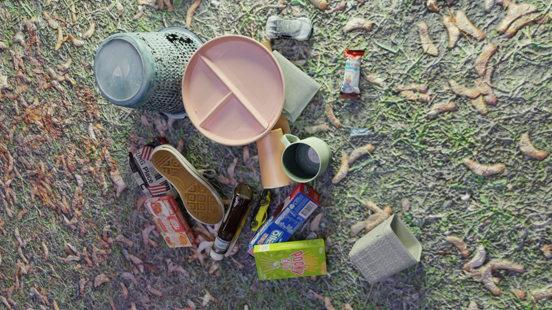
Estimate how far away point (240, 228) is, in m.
0.96
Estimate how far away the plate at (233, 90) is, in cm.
83.2
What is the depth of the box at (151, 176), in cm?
101.6
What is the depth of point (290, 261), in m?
0.87
